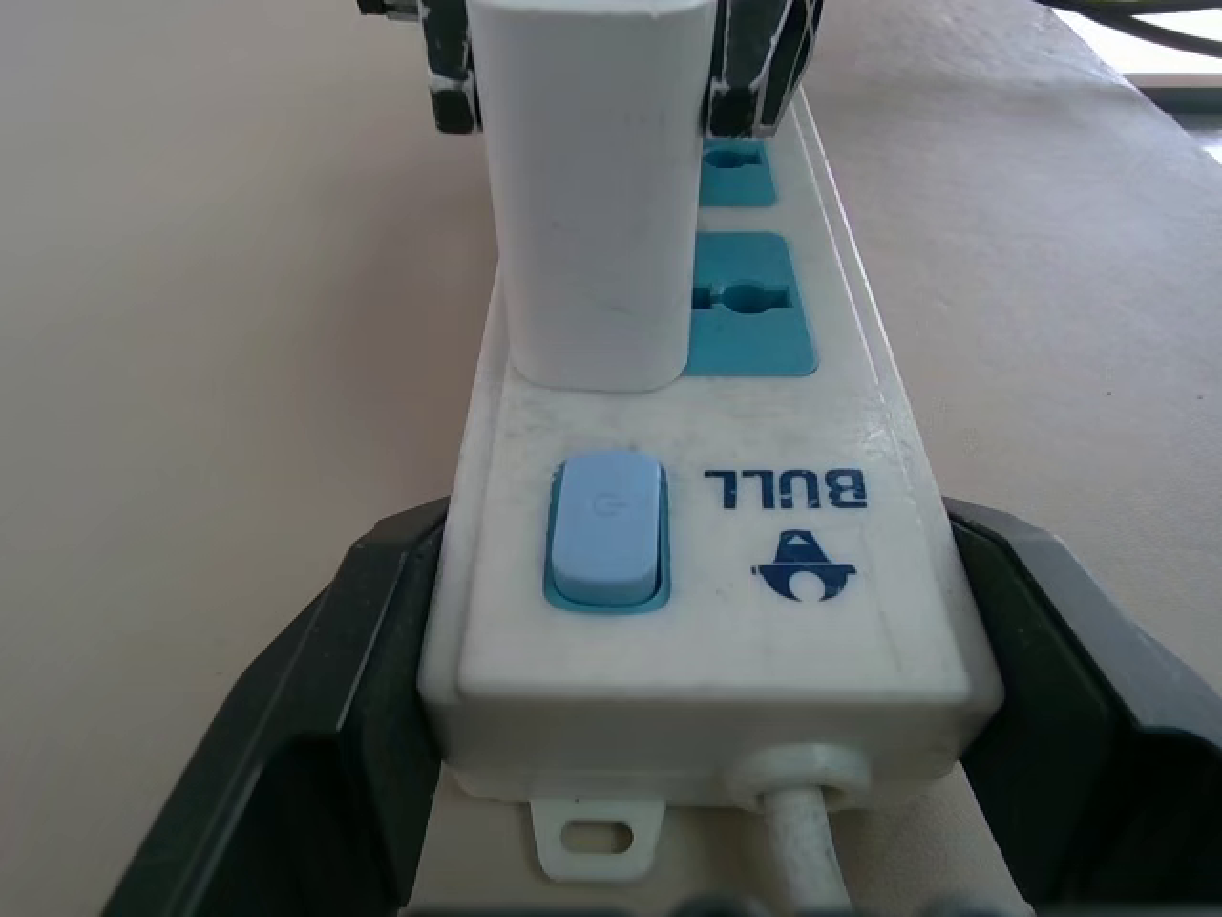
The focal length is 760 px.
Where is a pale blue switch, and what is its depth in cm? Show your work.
Pixel: (608, 505)
Edges: (555, 527), (660, 530)
Span in pixels = sqrt((660 - 555)**2 + (530 - 527)**2) = 105 px
Actual span ~ 1.1 cm
Depth = focal length * actual span / span in pixels = 760 * 1.1 / 105 = 8.0 cm
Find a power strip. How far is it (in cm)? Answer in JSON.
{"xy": [766, 682], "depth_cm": 7.0}
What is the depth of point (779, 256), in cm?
11.6
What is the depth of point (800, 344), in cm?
10.3
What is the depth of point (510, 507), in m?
0.087
